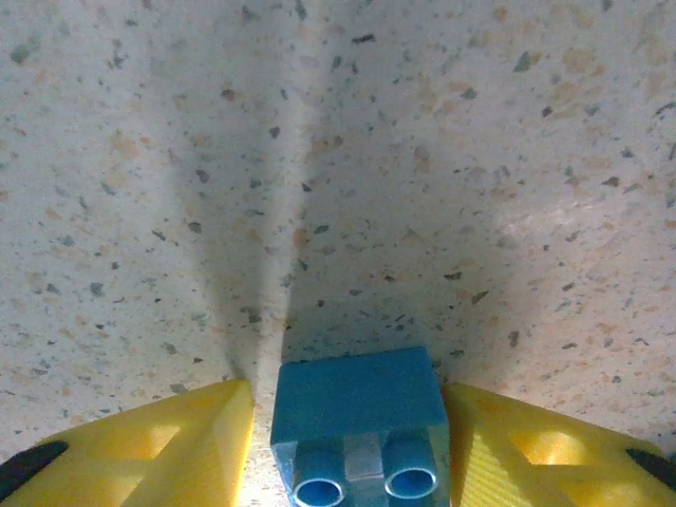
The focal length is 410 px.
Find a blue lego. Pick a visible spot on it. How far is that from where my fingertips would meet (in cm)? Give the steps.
Where the fingertips would meet: at (343, 403), depth ≈ 9.3 cm
Blue lego: at (360, 437), depth ≈ 7.1 cm
Forward = object depth − fingertip depth = 7.1 − 9.3 = -2.2 cm
Right of the fingertips ≈ 0.3 cm
Down from the fingertips ≈ -0.2 cm
Straight-line distance = √(forward² + right² + down²) = √((-2.2)² + 0.3² + (-0.2)²) = 2.2 cm
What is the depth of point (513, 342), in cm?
8.6
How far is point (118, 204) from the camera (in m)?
0.069
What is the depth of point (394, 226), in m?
0.073
